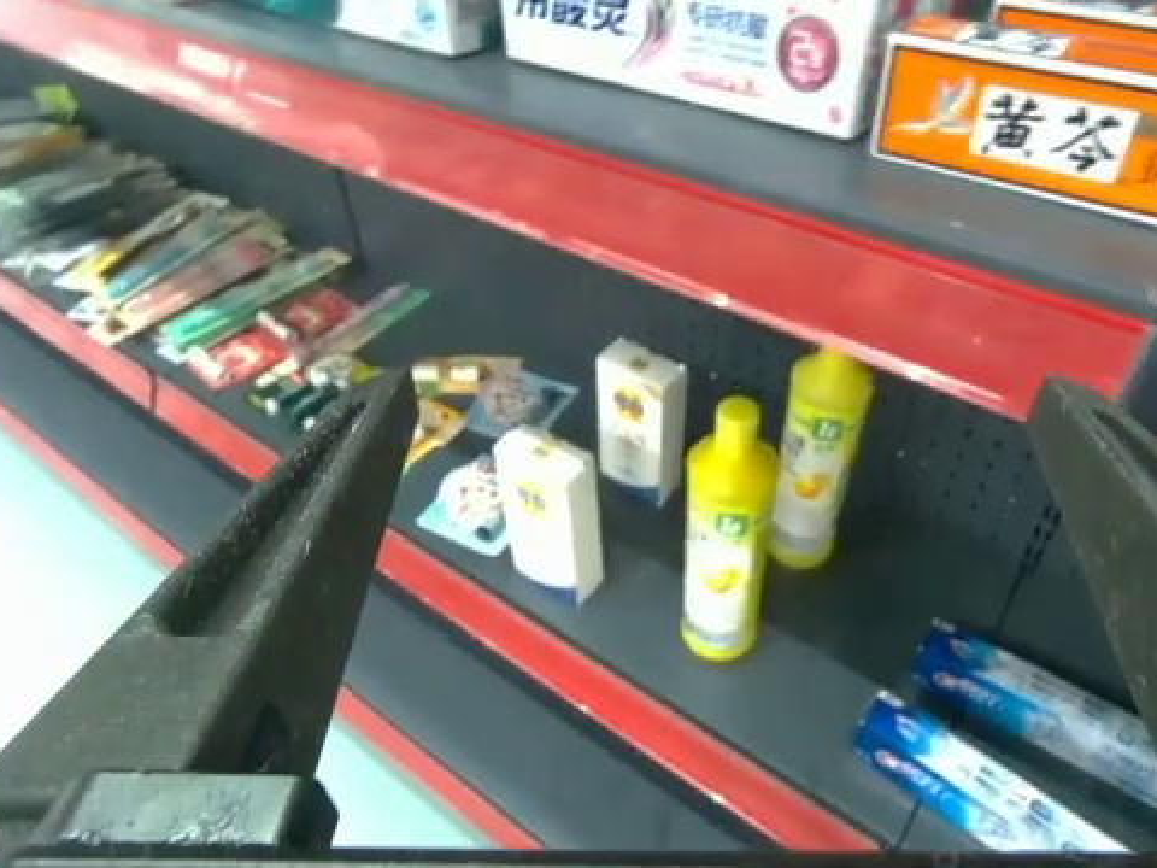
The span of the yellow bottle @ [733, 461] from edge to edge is 5.0cm.
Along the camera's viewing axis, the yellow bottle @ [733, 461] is 49.3cm out.
